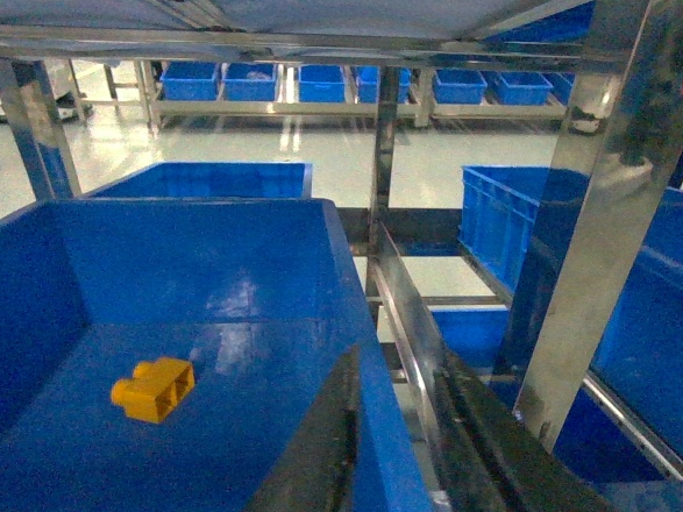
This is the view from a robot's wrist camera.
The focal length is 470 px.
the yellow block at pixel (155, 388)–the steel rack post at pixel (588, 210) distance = 41 cm.
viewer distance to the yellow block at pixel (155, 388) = 45 cm.
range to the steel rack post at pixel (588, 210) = 21 cm.
